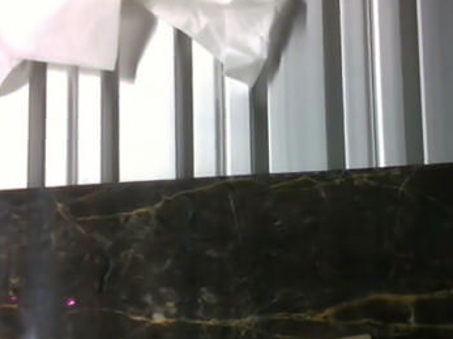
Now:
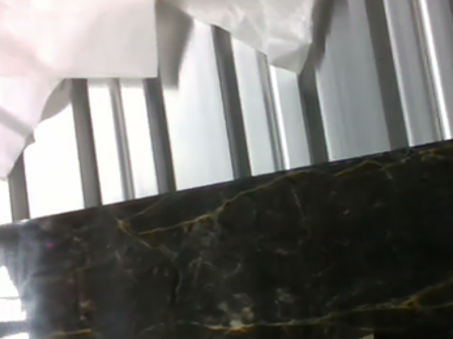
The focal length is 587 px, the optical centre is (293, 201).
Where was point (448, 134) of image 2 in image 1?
[382, 162]
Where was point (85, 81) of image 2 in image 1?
[45, 64]
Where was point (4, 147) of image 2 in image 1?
out of view
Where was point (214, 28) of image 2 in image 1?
[177, 30]
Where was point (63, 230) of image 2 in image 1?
[3, 206]
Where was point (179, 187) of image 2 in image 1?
[122, 178]
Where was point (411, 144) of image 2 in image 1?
[348, 166]
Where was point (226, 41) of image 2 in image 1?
[187, 43]
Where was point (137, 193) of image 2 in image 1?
[80, 179]
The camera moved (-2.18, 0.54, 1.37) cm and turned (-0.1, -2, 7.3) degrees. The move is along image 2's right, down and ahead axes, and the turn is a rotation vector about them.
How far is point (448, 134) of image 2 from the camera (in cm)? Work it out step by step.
Match in image 1: (382, 162)
Lens distortion: small
Corrected for the turn = (382, 162) rotated by (0.1, 2, -7.3) degrees = (397, 148)
Parallax in x = 397 - 448 = -51 px
Pixels from centre = 397 - 293 = 104 px
Depth = (focal length * move right - pixels from centre * move ahead) / parallax = (587 * (-2.18) - 104 * 1.37) / (-51) = (-1279.66 - 142.48) / (-51) = -1422.14 / (-51) = 27.9 cm
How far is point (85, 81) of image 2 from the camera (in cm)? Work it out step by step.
Match in image 1: (45, 64)
Lens distortion: small
Corrected for the turn = (45, 64) rotated by (0.1, 2, -7.3) degrees = (54, 96)
Parallax in x = 54 - 85 = -31 px
Pixels from centre = 54 - 293 = -239 px
Depth = (focal length * move right - pixels from centre * move ahead) / parallax = (587 * (-2.18) - (-239) * 1.37) / (-31) = (-1279.66 - (-327.43)) / (-31) = -952.23 / (-31) = 30.7 cm
